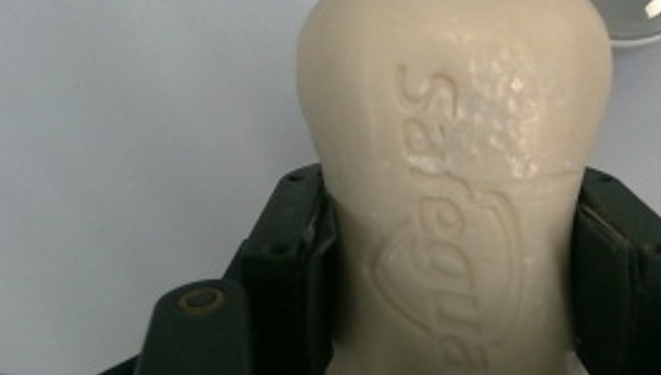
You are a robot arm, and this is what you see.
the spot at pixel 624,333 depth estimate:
0.068 m
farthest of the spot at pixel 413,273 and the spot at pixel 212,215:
The spot at pixel 212,215
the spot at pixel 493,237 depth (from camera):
0.075 m
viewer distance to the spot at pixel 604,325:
0.073 m
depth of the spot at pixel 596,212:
0.079 m
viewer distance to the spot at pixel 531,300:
0.077 m
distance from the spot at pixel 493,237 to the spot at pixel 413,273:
0.012 m
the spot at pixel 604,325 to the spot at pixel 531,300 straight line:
0.010 m
